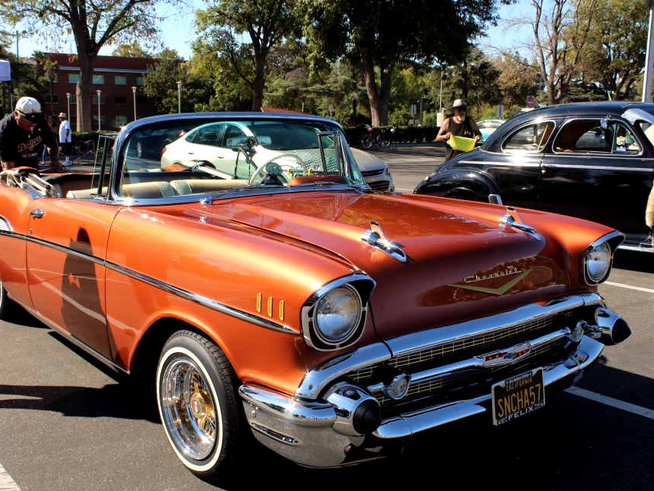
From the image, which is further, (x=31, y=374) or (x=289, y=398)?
(x=31, y=374)

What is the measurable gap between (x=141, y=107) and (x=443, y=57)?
1934 inches

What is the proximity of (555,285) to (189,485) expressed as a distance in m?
1.86

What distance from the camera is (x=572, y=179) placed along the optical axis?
21.8 feet

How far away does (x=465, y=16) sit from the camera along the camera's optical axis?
97.9 ft

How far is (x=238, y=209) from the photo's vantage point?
3.26 meters

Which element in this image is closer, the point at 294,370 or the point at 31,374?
the point at 294,370

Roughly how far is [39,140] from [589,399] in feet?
19.1

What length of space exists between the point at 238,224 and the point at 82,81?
96.4ft

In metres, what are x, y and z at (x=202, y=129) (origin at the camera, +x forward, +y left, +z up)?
(3.73, 0.72, 0.67)

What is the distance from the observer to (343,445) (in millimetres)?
2228

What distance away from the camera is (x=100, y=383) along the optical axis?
3.87m

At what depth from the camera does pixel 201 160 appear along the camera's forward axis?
12.3 ft

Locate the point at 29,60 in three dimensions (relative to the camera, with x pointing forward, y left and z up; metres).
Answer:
(65.38, 30.07, 18.64)

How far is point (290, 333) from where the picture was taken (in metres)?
2.25

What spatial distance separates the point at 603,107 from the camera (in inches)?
262

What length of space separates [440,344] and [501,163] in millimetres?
5208

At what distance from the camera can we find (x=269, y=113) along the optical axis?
13.3 feet

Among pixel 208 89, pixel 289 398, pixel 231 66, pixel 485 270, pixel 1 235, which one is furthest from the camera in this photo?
pixel 208 89

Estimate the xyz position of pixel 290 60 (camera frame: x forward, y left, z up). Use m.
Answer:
(65.49, 3.74, 18.84)

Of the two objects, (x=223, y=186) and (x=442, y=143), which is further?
(x=442, y=143)

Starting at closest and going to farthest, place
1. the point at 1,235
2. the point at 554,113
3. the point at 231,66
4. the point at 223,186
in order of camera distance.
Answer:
the point at 223,186 → the point at 1,235 → the point at 554,113 → the point at 231,66

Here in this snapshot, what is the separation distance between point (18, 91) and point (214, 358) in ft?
189
